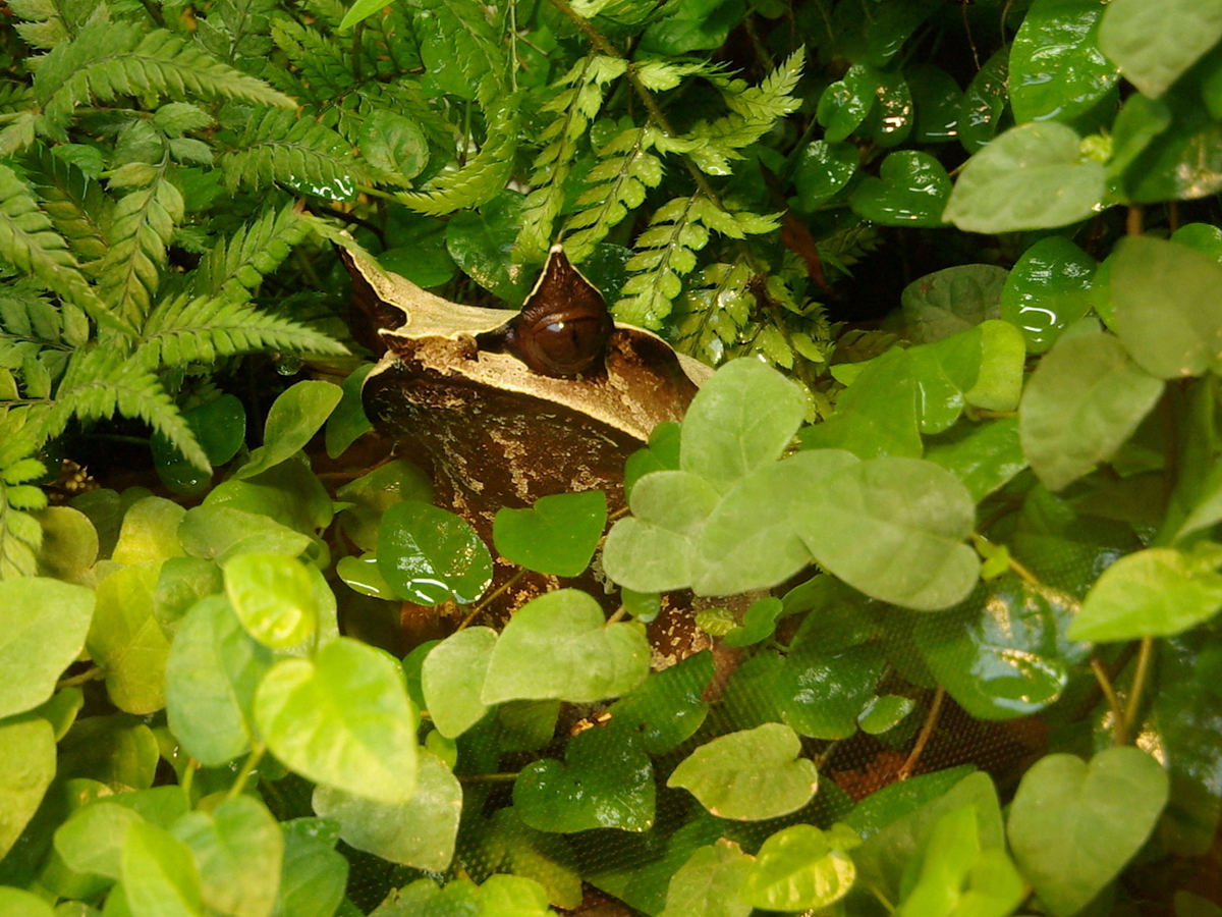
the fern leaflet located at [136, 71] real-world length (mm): 46
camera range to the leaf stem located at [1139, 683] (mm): 142
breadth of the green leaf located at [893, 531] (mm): 18
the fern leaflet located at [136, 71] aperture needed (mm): 13
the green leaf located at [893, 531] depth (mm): 144
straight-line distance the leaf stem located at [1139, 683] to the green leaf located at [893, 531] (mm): 36
